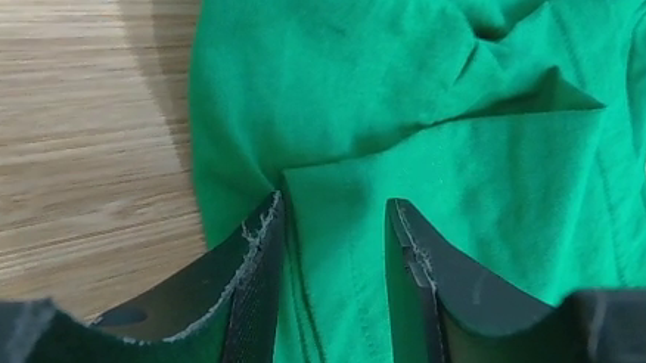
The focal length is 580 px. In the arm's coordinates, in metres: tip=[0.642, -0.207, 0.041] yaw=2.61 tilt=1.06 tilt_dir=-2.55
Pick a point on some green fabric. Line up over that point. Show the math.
Green fabric: at (459, 65)
Where the gripper would land: (319, 204)
Offset right in the picture: about 0.040 m
Offset up in the picture: about 0.040 m
Picture right, in the arm's axes = (cos(yaw), sin(yaw)) = (cos(2.61), sin(2.61)) = (-0.862, 0.507)
Picture up, in the arm's axes = (-sin(yaw), cos(yaw)) = (-0.507, -0.862)
Move = offset right * picture right + offset up * picture up = 0.040 * (-0.862, 0.507) + 0.040 * (-0.507, -0.862) = (-0.055, -0.014) m
New position = tip + move = (0.642, -0.207) + (-0.055, -0.014) = (0.587, -0.221) m
Length of the move = sqrt((-0.055)^2 + (-0.014)^2) = 0.057 m
Already lined up (within 0.02 m)? 0.057 >= 0.02, so no
